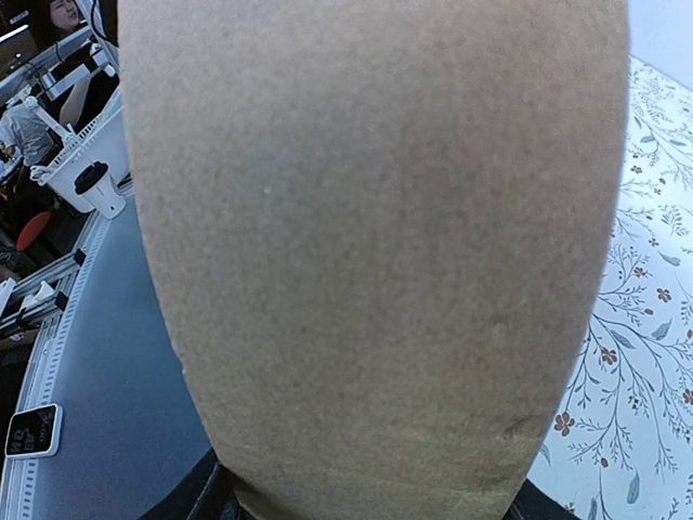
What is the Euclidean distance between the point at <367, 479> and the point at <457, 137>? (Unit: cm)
I'd say 5.6cm.
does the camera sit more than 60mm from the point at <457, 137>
Nope.
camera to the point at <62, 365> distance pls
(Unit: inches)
About 17.2in.
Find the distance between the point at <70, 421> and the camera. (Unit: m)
I'd say 0.364m.
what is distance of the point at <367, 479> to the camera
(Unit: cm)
Roughly 5.7cm from the viewpoint.
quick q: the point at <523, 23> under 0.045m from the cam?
Yep.
